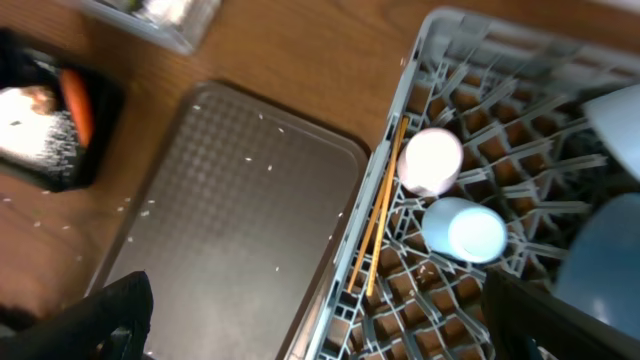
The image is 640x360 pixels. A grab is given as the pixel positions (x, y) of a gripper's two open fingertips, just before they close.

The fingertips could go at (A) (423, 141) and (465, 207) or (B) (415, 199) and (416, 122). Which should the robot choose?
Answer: B

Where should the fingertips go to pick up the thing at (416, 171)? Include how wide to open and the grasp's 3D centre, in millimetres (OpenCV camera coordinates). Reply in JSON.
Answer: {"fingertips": [[406, 131], [448, 196]], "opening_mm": 87, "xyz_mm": [125, -17, 369]}

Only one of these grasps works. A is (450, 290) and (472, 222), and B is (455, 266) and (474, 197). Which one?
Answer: B

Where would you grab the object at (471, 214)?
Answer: [[454, 266], [468, 194]]

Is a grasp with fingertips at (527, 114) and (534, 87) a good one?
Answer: No

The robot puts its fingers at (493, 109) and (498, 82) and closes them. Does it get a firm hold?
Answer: Yes

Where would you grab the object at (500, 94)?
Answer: [[484, 90], [509, 96]]

